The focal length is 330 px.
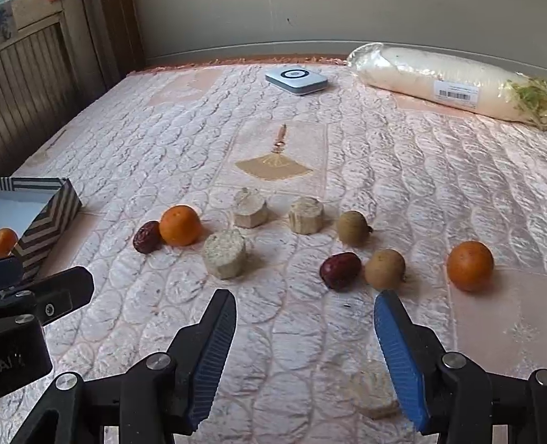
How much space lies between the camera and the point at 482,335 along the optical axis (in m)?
0.16

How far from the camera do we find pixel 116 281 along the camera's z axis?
0.23 meters

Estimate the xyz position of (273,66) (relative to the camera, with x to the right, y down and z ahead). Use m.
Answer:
(-0.004, -0.273, 0.529)

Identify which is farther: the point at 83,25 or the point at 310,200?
the point at 83,25

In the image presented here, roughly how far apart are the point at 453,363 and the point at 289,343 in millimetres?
122

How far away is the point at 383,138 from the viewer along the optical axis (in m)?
0.33

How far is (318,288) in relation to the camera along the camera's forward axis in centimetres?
20.9

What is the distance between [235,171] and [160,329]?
0.17 meters

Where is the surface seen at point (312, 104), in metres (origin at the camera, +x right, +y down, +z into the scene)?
(0.050, -0.155, 0.405)

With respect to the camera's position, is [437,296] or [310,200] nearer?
[437,296]

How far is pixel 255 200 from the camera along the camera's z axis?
0.25 m

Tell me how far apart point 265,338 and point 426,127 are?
29.9 centimetres

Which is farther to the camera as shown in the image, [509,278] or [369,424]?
[509,278]

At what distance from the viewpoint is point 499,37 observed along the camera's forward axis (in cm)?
55.2

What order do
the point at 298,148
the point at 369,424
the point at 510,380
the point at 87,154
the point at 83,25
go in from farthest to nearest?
the point at 83,25, the point at 87,154, the point at 298,148, the point at 369,424, the point at 510,380

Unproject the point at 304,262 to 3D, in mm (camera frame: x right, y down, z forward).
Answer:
(22, 28, 225)

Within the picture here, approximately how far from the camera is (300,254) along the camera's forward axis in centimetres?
23.0

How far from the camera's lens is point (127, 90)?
1.835ft

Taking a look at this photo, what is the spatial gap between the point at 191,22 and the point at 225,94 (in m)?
0.43

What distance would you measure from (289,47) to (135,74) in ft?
1.21

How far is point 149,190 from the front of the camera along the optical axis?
303mm

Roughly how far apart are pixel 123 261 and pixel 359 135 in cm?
26.9

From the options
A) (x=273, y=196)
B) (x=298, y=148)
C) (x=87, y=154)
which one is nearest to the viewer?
(x=273, y=196)
